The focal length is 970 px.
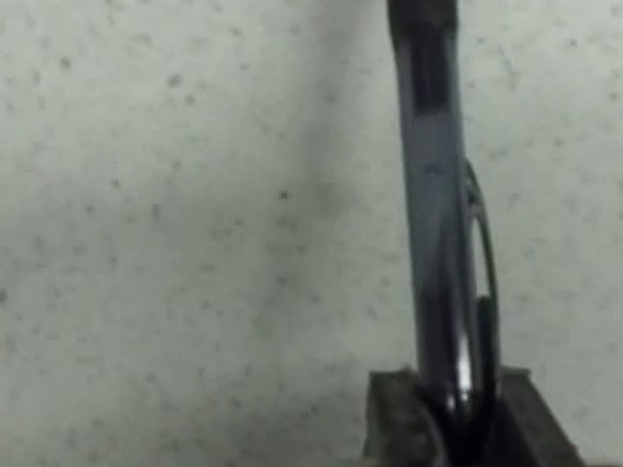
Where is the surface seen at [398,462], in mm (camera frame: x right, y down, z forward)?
(12, 32, 135)

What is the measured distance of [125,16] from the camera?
0.182 meters

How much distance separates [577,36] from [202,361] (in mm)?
102

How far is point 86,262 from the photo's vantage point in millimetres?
192

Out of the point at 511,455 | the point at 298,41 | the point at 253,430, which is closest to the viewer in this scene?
the point at 511,455

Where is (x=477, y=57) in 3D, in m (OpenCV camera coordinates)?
(0.033, -0.035, 0.199)

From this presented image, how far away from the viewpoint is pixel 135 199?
7.53 inches

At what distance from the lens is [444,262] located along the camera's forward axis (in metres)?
0.163

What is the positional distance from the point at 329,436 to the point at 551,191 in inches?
2.84

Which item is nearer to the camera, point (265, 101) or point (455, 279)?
point (455, 279)

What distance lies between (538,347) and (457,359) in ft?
0.216

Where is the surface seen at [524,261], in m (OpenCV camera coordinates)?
(0.046, 0.006, 0.214)

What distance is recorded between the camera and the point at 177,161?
191mm

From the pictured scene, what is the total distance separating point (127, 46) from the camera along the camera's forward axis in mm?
183

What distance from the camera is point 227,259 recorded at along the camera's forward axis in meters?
0.199

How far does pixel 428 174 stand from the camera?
0.164m

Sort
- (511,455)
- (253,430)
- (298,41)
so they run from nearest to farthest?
1. (511,455)
2. (298,41)
3. (253,430)

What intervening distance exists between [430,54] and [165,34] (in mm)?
52

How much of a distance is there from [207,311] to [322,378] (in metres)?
0.030

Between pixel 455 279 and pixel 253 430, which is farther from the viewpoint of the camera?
pixel 253 430

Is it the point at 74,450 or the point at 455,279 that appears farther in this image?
the point at 74,450

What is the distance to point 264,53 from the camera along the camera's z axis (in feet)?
0.621

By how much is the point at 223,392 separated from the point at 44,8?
0.281 feet
